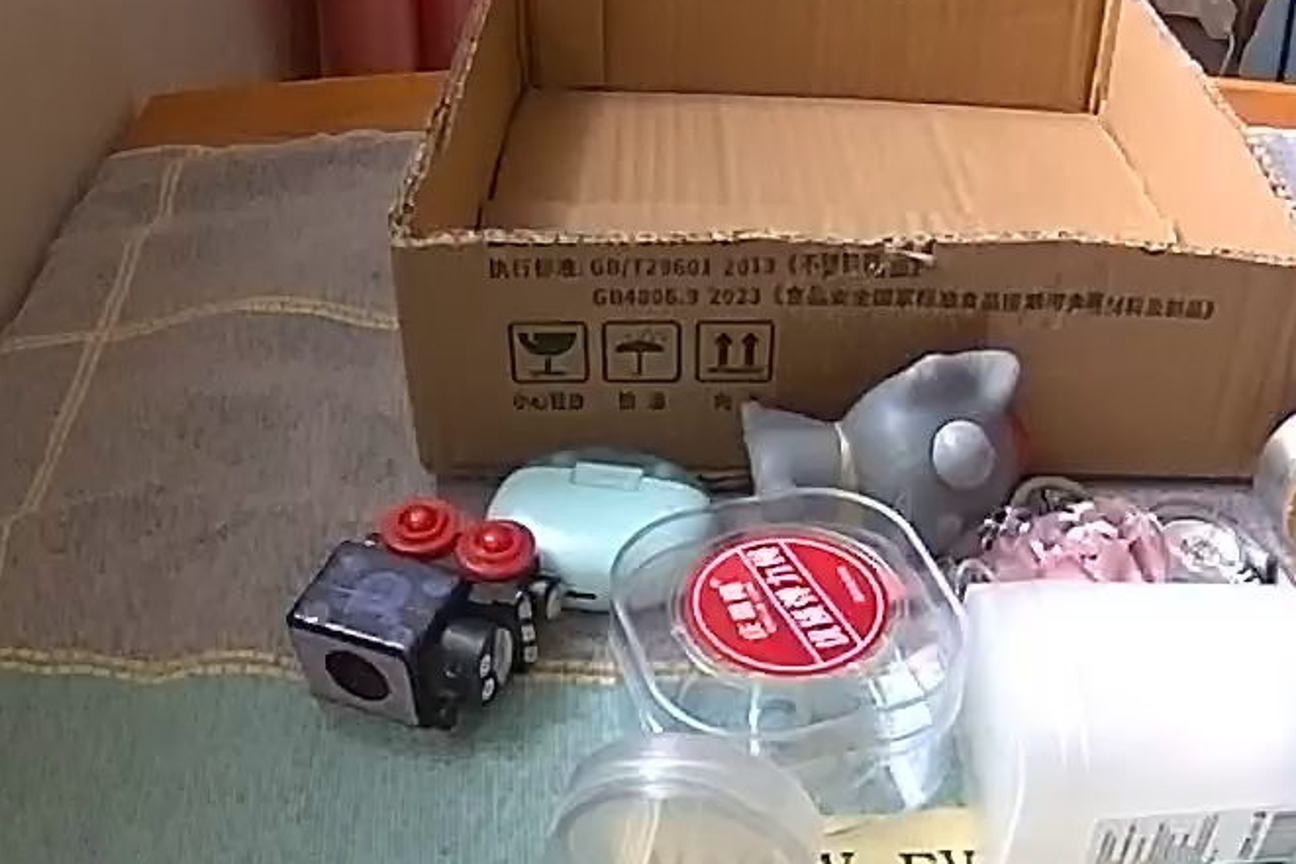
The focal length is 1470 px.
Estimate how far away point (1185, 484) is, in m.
0.397
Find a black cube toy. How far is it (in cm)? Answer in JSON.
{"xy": [418, 612], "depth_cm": 33.7}
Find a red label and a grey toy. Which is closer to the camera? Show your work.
Red label: pixel (791, 631), depth: about 30.9 cm
Grey toy: pixel (918, 426), depth: about 34.9 cm
Compare the depths: 30.9 < 34.9
Closer: red label
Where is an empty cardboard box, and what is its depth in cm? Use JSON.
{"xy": [849, 171], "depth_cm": 51.7}
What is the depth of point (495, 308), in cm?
36.9
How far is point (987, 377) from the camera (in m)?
0.351
